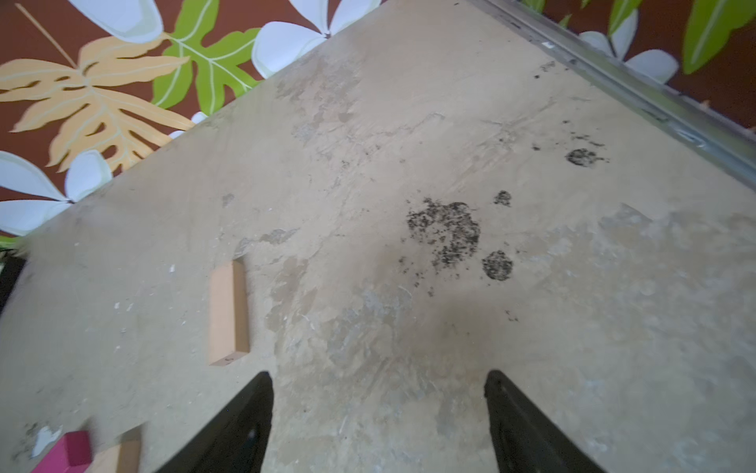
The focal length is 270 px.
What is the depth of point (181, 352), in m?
0.227
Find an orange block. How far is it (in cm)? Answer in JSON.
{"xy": [229, 337], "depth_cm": 20.0}
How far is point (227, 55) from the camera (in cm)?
38.0
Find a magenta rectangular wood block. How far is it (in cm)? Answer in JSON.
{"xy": [69, 457], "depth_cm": 20.3}
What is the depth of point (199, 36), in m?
0.355
